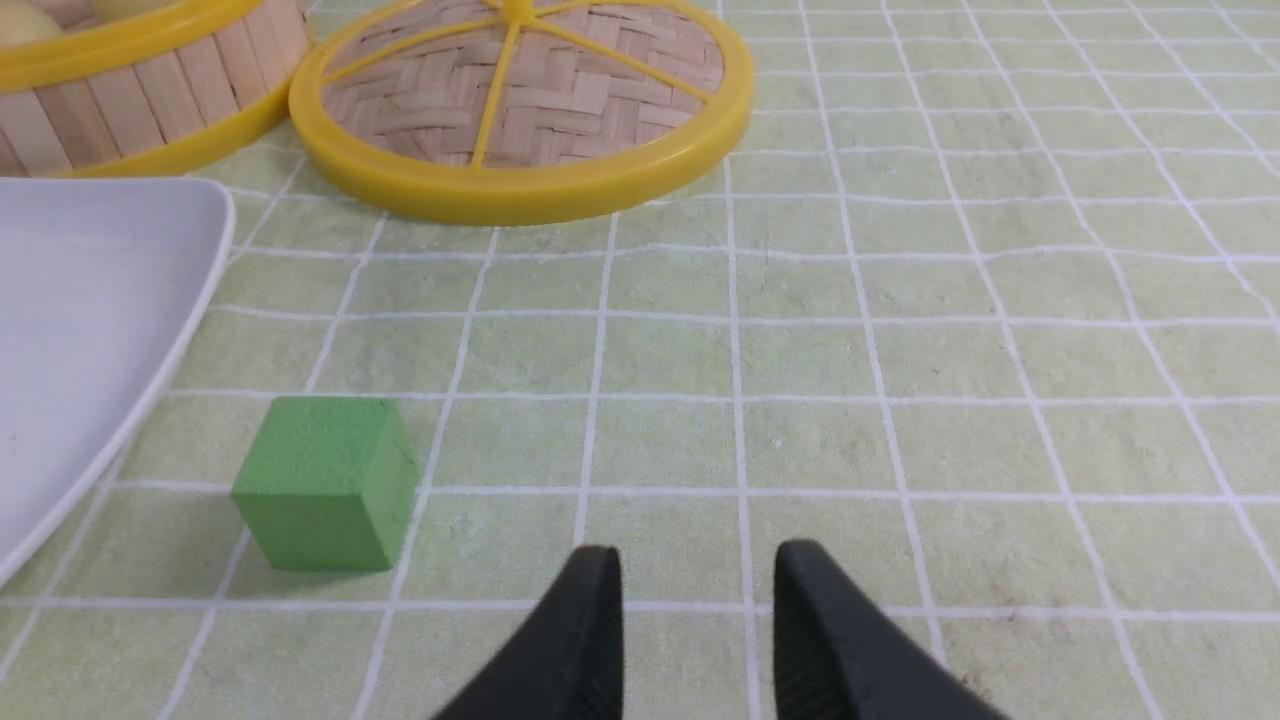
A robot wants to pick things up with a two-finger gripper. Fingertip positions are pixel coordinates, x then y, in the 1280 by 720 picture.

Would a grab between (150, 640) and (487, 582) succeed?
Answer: No

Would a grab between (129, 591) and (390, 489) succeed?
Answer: No

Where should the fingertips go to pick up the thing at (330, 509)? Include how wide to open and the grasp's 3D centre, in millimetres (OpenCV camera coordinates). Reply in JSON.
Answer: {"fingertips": [[215, 563], [457, 456]], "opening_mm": 70, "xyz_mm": [-90, 37, 260]}

